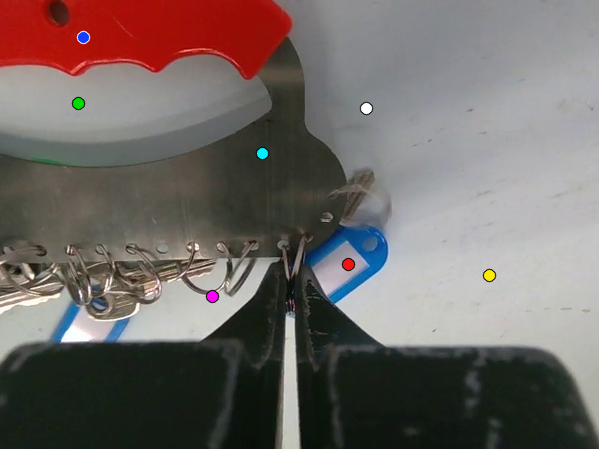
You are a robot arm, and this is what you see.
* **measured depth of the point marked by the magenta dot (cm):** 15.6
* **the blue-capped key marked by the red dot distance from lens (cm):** 15.0
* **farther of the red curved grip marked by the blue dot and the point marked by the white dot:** point marked by the white dot
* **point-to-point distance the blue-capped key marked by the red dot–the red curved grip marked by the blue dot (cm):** 10.9
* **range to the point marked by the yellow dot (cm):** 17.2
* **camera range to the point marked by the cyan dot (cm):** 12.9
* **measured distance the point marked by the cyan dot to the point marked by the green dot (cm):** 5.7
